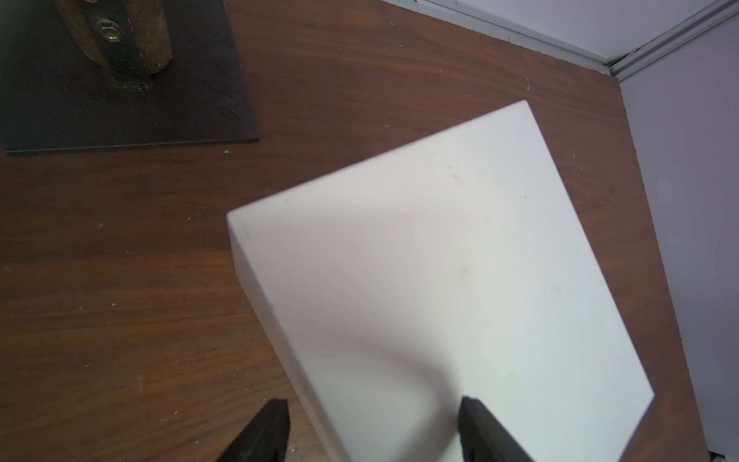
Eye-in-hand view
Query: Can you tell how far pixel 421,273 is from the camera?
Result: 9.6 cm.
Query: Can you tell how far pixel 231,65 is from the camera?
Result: 23.1 cm.
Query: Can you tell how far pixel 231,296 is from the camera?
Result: 19.9 cm.
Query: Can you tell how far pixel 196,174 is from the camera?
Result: 20.6 cm.
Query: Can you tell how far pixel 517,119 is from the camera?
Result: 14.1 cm.
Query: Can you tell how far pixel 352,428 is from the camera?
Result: 7.6 cm.
